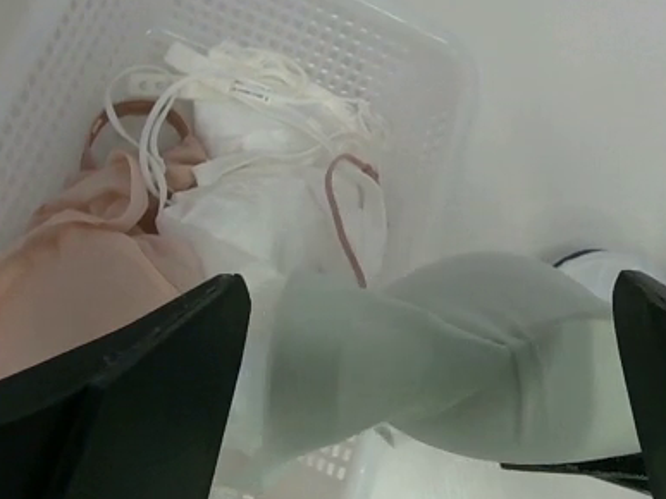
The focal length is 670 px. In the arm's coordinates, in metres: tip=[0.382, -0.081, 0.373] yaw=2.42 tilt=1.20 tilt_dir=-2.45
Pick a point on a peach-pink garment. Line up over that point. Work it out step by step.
Peach-pink garment: pixel (92, 269)
Spot straight below the gripper: (402, 300)
Gap right in the picture ≈ -0.096 m
Gap up in the picture ≈ 0.049 m
Picture right, in the arm's axes = (cos(yaw), sin(yaw)) = (cos(2.42), sin(2.42)) = (-0.751, 0.661)
Picture up, in the arm's axes = (-sin(yaw), cos(yaw)) = (-0.661, -0.751)
Move = gap right × picture right + gap up × picture up = -0.096 × (-0.751, 0.661) + 0.049 × (-0.661, -0.751) = (0.040, -0.100) m
Goal = tip + move = (0.382, -0.081) + (0.040, -0.100) = (0.422, -0.181) m
Length of the move = √(0.040² + (-0.100)²) = 0.108 m
Lined up before moving (within 0.02 m)? 0.108 ≥ 0.02, so no
